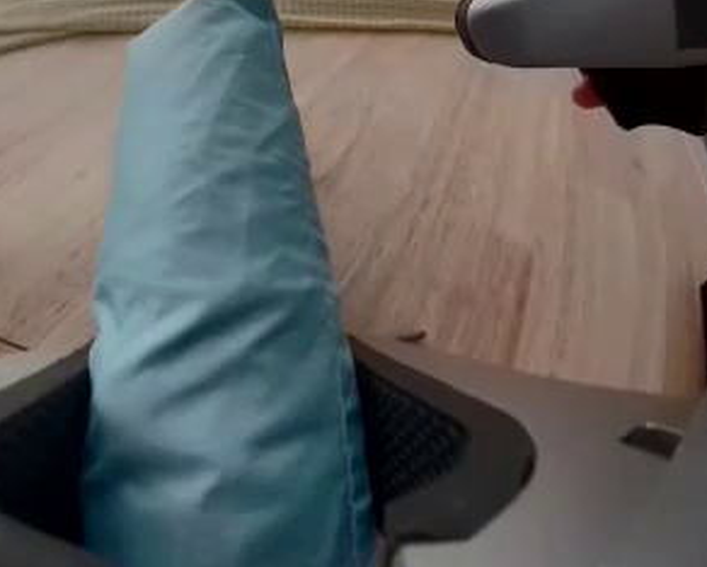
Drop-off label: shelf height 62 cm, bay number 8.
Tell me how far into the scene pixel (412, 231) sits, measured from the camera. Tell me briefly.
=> Looks like 17.2 cm.
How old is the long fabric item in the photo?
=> I can't tell its age from the photo.
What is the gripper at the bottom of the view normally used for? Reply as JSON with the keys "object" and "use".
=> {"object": "gripper", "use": "grasping and holding things"}
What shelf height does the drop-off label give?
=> The label gives a shelf height of 62 cm.
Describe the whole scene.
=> A long blue fabric item, which looks like a folded umbrella in its cover, extends up from between the grey and black parts of a gripper. Behind it is a light brown wood-grain surface, with pale yellowish fabric along the top edge. A grey and black object with a small red part is partly visible at the upper right.
